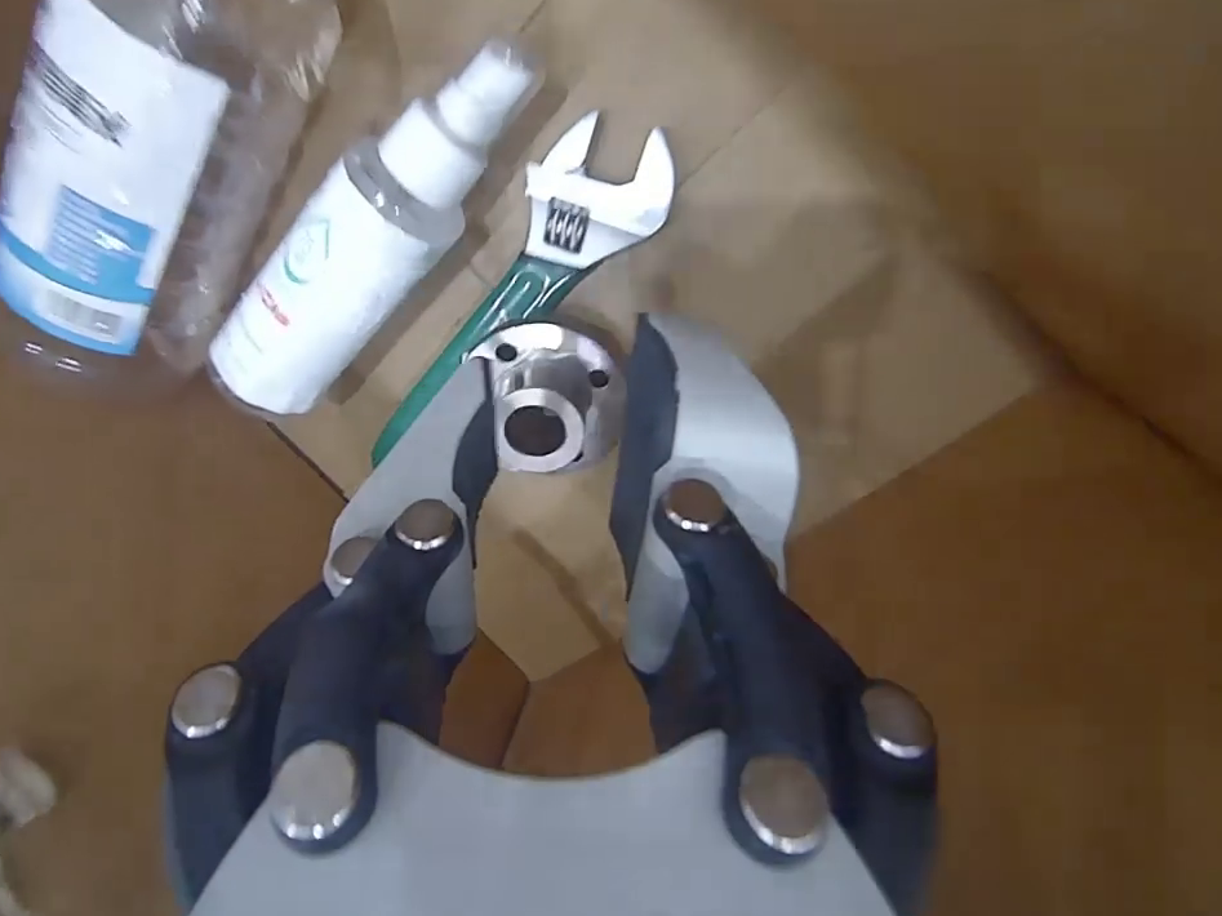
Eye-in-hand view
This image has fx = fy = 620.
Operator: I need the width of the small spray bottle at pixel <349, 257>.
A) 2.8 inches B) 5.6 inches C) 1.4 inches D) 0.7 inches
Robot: C) 1.4 inches
